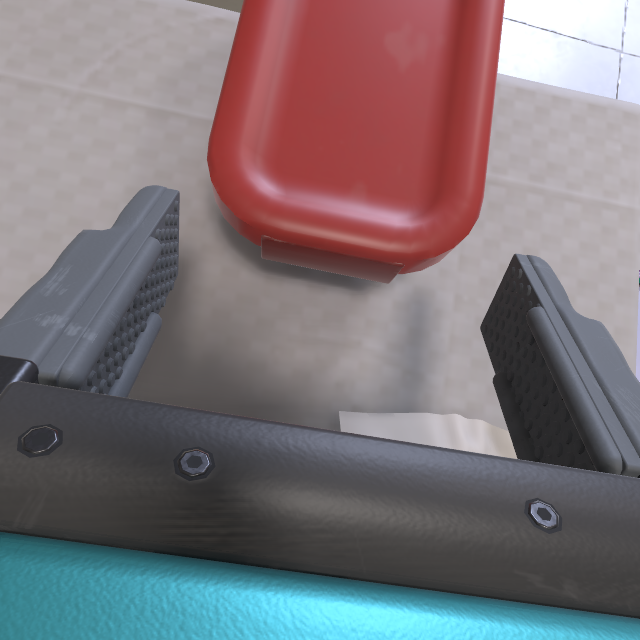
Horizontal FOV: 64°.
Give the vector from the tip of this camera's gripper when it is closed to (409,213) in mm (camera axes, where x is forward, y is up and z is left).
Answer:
(27, 20, -25)

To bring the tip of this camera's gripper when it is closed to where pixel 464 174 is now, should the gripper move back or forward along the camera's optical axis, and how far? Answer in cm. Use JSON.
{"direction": "forward", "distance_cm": 2.8}

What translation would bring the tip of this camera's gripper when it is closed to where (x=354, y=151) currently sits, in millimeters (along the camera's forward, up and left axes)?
(30, 43, -6)

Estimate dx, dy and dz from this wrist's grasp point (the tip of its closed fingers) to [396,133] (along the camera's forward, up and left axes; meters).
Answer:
(0.033, 0.051, -0.021)

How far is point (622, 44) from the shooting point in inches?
48.45

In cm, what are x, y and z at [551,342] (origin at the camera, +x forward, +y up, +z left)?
(11.5, -0.5, -5.2)

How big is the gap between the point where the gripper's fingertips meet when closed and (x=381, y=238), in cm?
2.7

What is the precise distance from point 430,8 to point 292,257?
0.367 feet

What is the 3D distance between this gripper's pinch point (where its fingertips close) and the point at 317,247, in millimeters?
24

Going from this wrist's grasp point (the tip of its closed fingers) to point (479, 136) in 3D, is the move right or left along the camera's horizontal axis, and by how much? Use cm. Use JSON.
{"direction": "right", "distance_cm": 5.1}

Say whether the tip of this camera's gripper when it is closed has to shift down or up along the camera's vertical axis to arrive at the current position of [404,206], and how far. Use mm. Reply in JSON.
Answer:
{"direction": "up", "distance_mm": 23}

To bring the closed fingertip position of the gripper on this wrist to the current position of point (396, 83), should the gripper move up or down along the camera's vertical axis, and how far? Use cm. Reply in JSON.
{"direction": "up", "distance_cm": 7.1}

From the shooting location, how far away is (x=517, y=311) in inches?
5.47

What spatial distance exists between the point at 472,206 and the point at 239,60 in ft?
0.315

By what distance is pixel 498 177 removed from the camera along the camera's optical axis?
259 millimetres

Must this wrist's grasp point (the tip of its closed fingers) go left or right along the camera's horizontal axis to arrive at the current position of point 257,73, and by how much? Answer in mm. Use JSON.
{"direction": "left", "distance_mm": 28}

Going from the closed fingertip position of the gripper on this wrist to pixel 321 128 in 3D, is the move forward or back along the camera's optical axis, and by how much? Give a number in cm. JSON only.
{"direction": "forward", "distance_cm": 3.1}

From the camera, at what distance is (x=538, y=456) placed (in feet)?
0.377

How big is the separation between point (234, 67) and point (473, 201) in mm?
96

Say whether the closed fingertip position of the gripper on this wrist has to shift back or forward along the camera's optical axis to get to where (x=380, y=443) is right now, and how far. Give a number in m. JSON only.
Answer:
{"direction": "back", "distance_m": 0.084}
